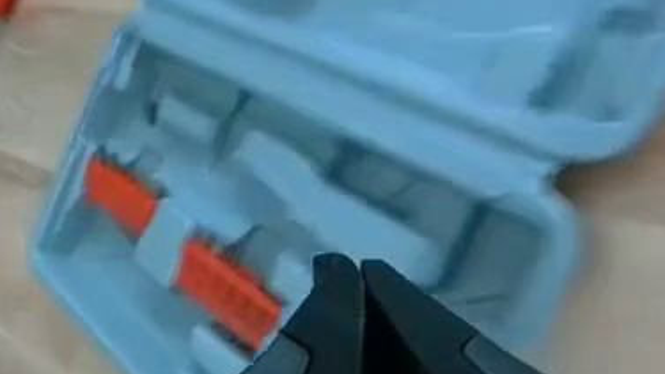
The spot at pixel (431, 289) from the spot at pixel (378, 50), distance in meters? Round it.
0.08
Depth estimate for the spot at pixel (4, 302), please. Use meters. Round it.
0.30
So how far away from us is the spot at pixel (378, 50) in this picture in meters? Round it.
0.19
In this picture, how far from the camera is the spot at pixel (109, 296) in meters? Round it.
0.24
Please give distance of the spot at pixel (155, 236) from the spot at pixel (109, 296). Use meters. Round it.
0.05
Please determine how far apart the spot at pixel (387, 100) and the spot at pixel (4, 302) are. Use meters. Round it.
0.25
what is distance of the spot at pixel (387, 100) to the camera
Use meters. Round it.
0.17
